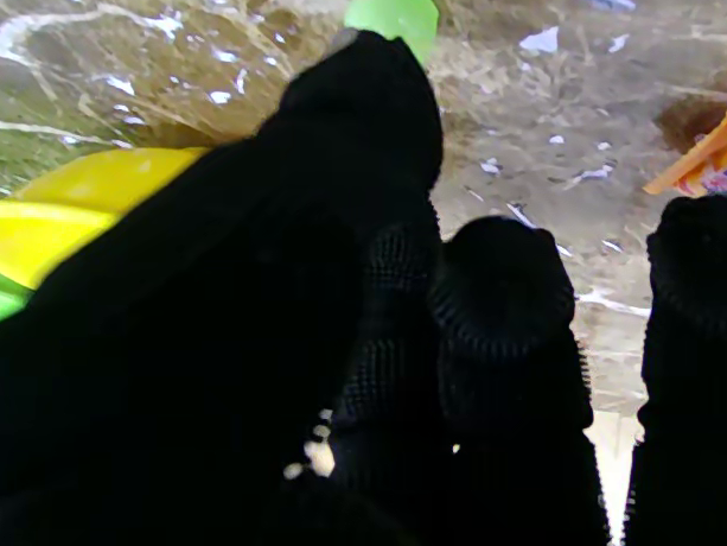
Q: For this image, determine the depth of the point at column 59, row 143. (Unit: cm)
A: Close to 27.1 cm.
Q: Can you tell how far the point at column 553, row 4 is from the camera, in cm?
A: Roughly 12.8 cm from the viewpoint.
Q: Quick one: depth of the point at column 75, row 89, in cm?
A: The point at column 75, row 89 sits about 22.6 cm away.
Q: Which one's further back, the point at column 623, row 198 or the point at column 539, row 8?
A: The point at column 623, row 198 is further away.
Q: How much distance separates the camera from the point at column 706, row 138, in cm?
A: 13.9 cm from the camera.
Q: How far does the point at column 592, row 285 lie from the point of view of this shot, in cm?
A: Roughly 26.0 cm.
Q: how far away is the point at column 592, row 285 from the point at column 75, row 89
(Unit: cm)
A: 19.7 cm
